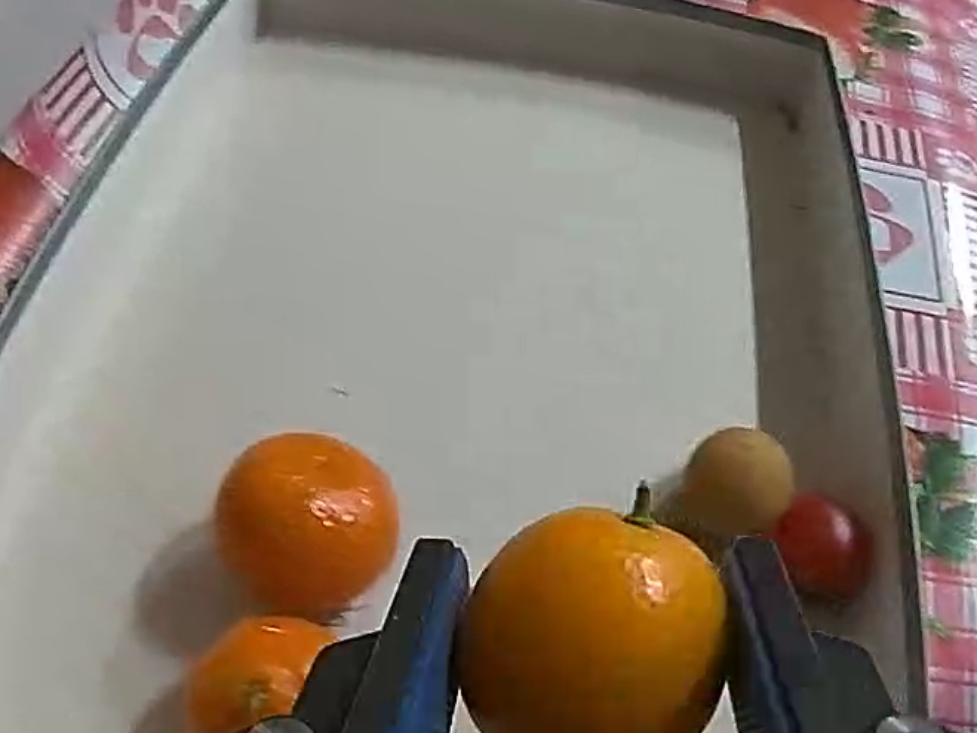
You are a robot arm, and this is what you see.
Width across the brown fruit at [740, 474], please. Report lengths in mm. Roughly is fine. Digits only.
25
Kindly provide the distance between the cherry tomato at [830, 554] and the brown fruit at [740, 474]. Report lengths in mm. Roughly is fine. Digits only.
27
